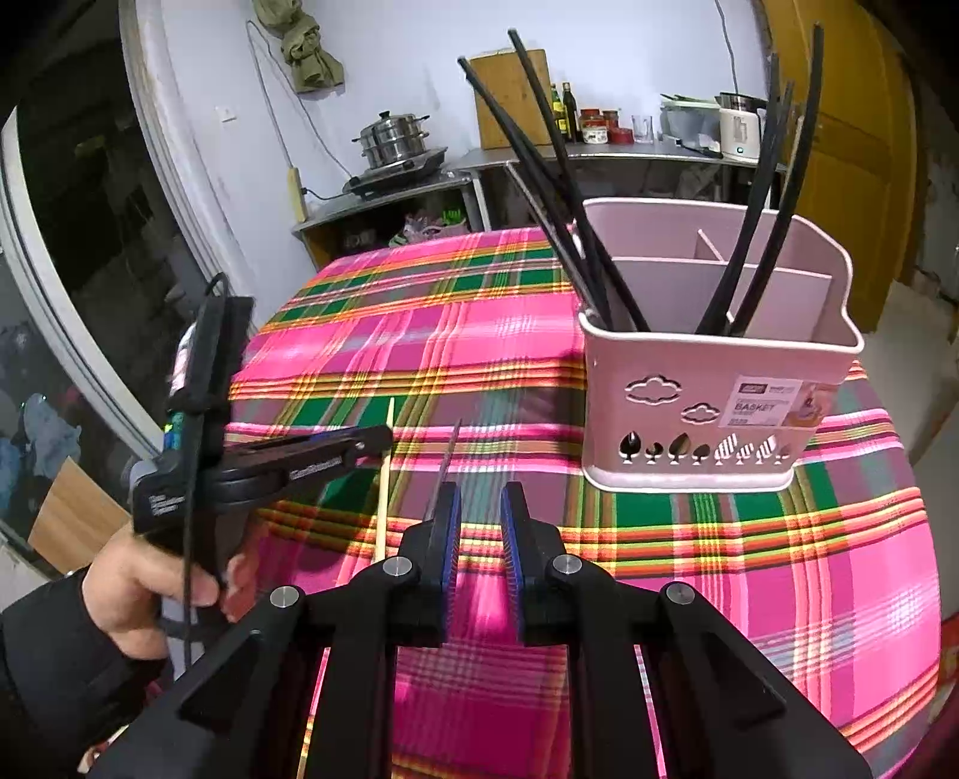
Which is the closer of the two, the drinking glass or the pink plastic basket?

pink plastic basket

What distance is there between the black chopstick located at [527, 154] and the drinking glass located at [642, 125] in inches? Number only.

57.3

